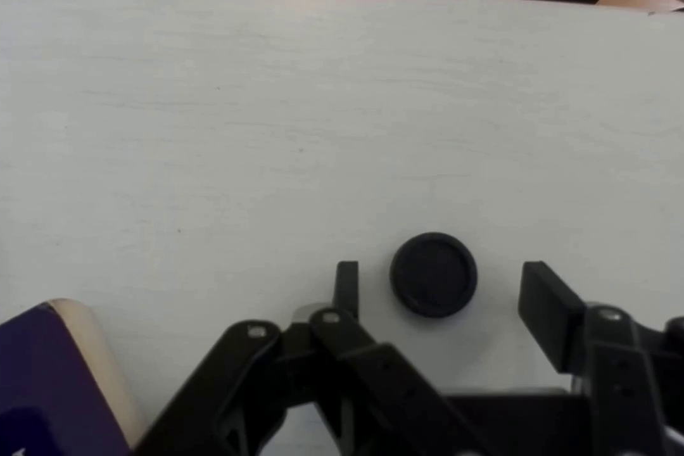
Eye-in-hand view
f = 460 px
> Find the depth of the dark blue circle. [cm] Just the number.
16.8
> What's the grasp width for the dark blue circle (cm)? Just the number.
3.2
